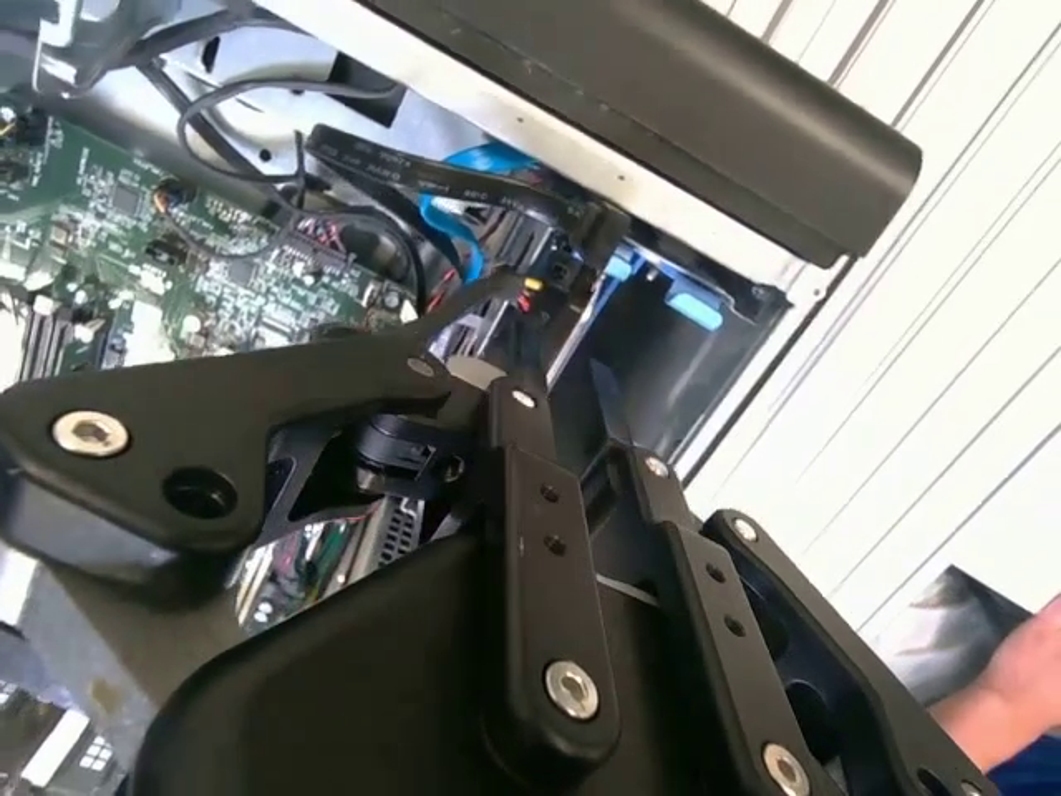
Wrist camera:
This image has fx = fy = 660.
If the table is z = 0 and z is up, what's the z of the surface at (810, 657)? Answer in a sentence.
It's 265 millimetres up.

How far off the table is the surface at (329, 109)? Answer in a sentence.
Its height is 95 millimetres.

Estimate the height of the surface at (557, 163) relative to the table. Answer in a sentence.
It's 167 millimetres up.

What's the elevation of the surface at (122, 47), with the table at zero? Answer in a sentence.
Its height is 122 millimetres.

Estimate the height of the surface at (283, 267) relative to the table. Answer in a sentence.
Its height is 17 millimetres.

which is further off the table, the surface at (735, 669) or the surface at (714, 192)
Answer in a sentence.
The surface at (735, 669) is higher.

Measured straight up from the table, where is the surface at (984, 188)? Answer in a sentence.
Its height is 0 millimetres.

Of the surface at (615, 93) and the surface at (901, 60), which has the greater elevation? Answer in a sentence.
It's the surface at (615, 93).

